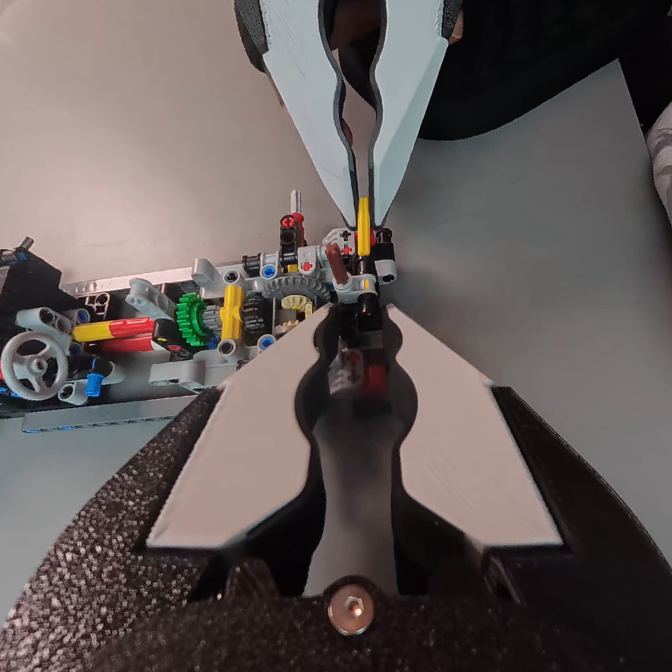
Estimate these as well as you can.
(1) Between pixel (638, 199) and the grey steering wheel at (37, 365), which is further from where the shot was taken?
1: pixel (638, 199)
2: the grey steering wheel at (37, 365)
Solution: 1
(2) What's the depth of the long lego chassis at (199, 319) in this frame?
1: 285 mm
2: 165 mm
Solution: 2
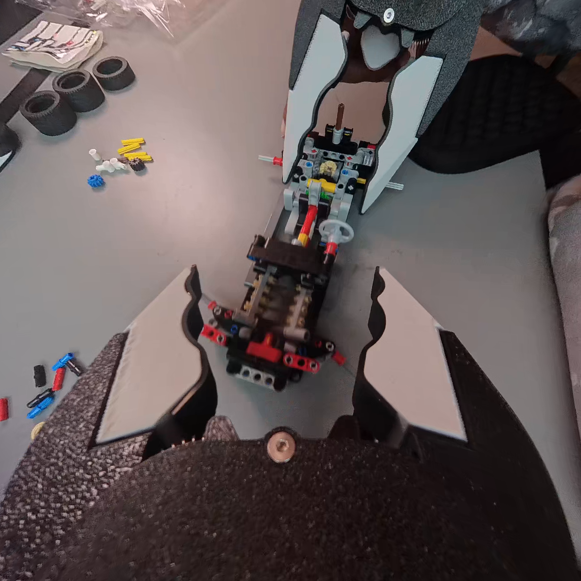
(3) Between the grey table at (195, 201) and pixel (175, 370), which is further from where the shot was taken?
1: pixel (175, 370)
2: the grey table at (195, 201)
Solution: 2
(4) What's the depth of pixel (124, 299) in this frame?
1: 616 mm
2: 205 mm
3: 118 mm
4: 355 mm
Solution: 2
